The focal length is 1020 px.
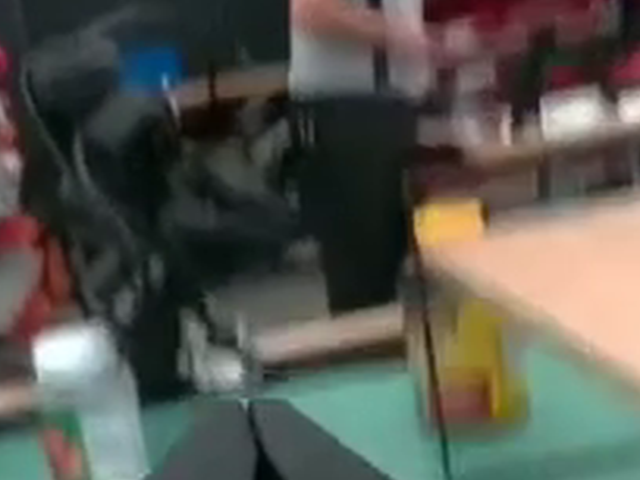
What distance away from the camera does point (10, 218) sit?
9.526 ft

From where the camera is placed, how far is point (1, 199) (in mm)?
2751

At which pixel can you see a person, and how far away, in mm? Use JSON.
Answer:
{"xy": [359, 10], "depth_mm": 2434}

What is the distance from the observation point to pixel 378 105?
8.252 ft

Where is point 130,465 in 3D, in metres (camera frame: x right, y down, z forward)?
(-0.113, 0.133, 0.583)

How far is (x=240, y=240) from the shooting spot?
1.911ft

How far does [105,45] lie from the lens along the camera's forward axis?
64.7 centimetres

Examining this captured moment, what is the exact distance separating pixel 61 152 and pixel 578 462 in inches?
14.03

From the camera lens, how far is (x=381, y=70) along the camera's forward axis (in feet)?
8.243

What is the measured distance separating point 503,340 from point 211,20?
3.456m

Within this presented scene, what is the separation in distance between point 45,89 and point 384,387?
0.322 metres

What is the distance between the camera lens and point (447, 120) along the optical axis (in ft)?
8.724

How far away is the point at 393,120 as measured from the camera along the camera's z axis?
253.5 cm

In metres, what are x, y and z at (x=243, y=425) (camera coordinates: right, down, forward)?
(-0.008, 0.018, 0.097)
